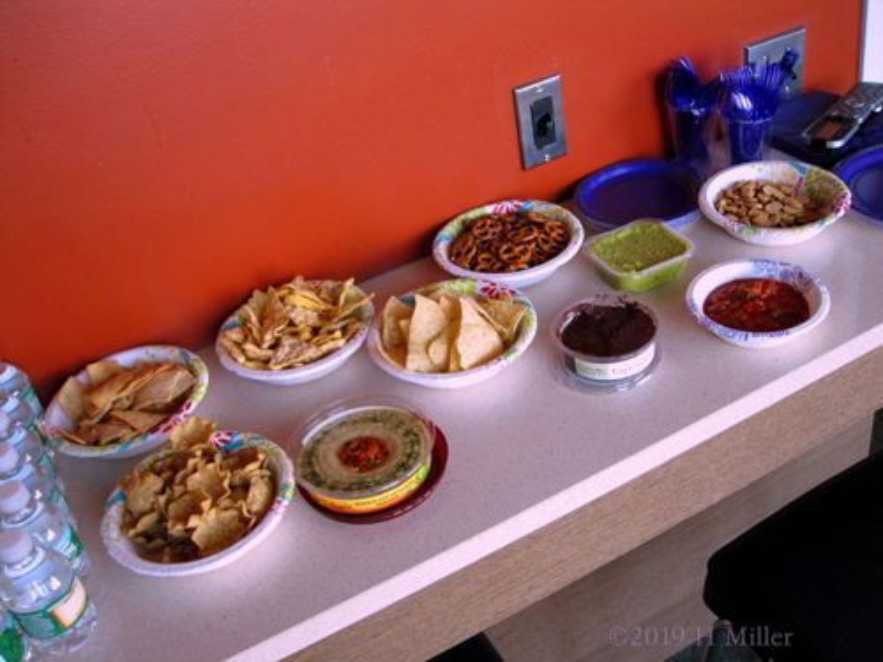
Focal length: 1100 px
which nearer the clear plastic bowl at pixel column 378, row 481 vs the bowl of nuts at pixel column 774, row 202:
clear plastic bowl
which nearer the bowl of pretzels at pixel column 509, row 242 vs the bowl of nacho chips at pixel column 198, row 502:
bowl of nacho chips
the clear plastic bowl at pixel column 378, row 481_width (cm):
13.1
